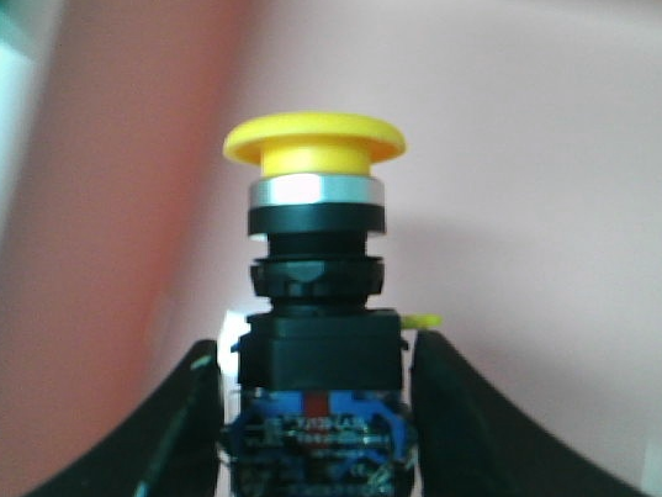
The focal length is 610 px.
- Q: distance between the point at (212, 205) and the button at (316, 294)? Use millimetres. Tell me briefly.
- I get 138 mm.
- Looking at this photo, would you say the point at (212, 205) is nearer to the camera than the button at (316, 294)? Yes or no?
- No
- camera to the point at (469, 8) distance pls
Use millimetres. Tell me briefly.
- About 244 mm from the camera.
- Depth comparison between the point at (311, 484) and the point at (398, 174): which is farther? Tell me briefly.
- the point at (398, 174)
